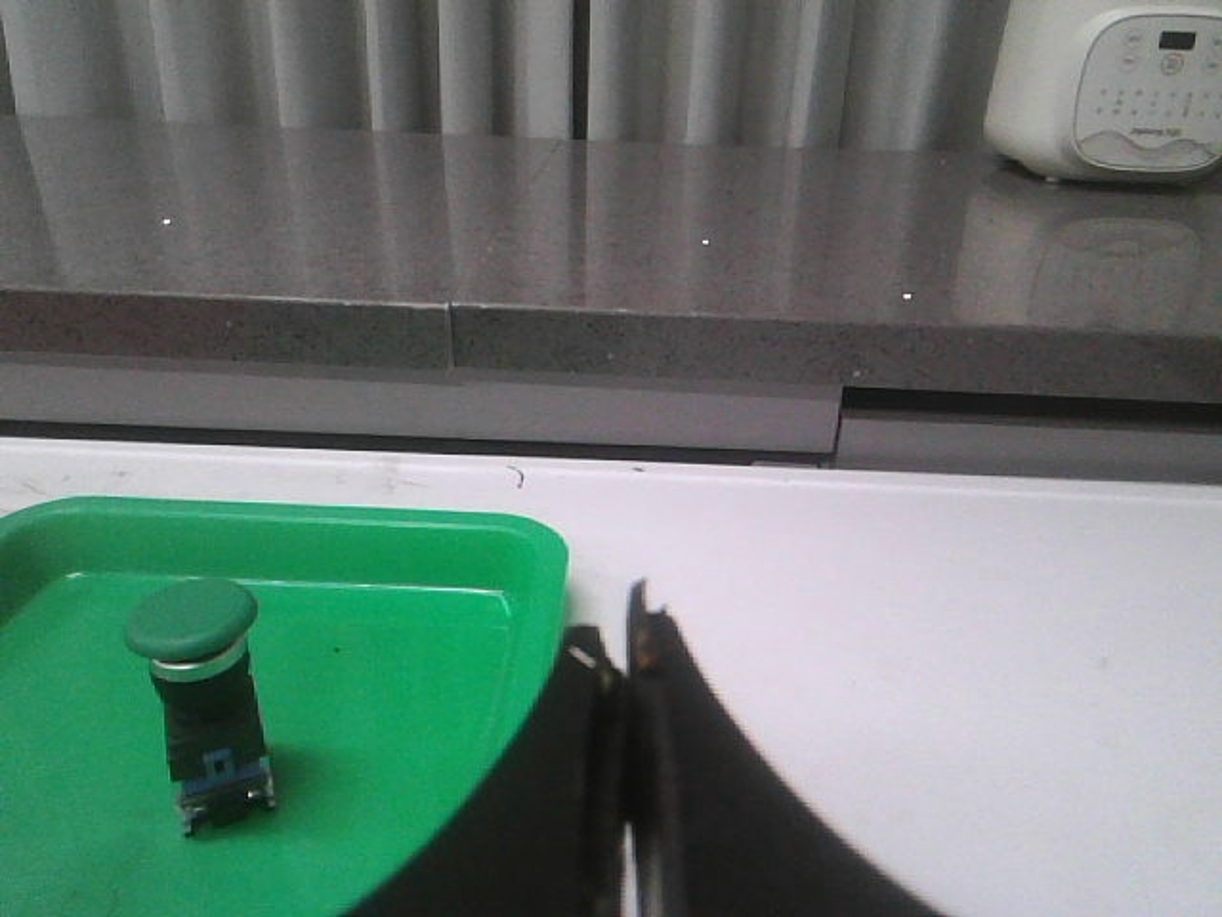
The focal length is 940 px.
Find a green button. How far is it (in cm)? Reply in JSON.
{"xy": [193, 619], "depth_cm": 29.2}
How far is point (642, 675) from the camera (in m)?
0.096
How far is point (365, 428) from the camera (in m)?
0.572
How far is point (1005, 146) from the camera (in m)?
0.933
